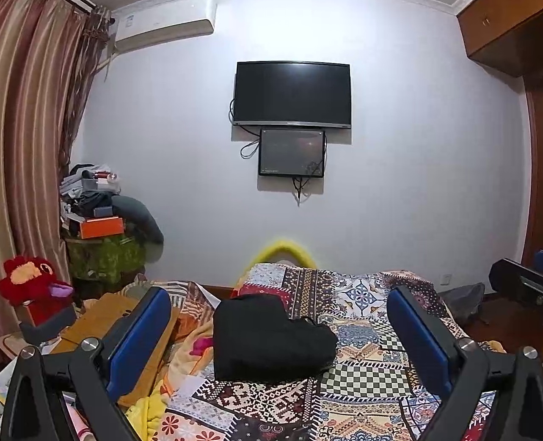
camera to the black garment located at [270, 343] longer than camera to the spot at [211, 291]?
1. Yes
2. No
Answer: 2
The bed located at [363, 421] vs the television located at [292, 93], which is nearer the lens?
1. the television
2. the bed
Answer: 2
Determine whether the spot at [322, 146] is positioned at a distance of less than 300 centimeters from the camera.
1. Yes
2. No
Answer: 1
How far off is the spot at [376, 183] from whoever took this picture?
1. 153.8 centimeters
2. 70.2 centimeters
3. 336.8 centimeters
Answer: 1
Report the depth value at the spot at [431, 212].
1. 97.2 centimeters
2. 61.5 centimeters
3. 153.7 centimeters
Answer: 3
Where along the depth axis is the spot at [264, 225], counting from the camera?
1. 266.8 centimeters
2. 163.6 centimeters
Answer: 2
